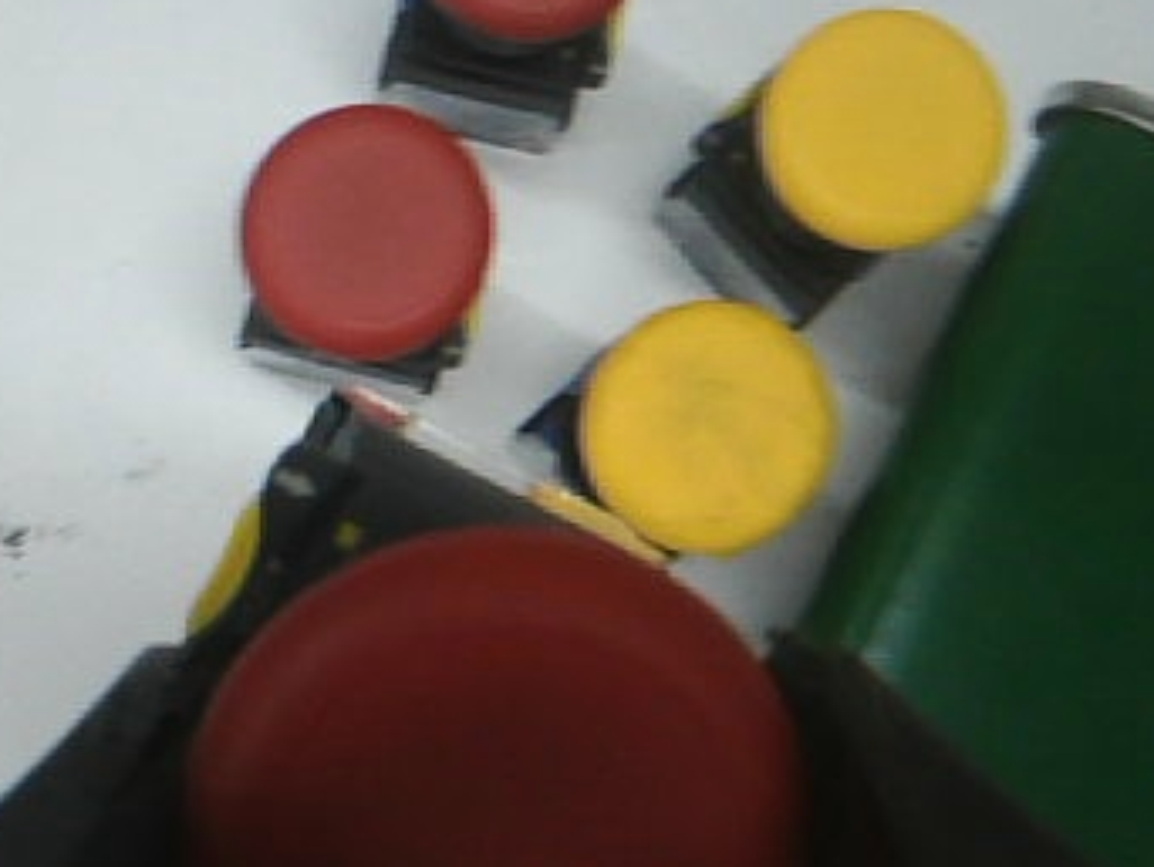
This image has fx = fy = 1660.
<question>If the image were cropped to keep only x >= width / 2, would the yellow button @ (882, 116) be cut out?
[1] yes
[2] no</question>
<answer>[2]</answer>
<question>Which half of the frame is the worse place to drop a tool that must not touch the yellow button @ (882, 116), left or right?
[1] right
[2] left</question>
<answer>[1]</answer>
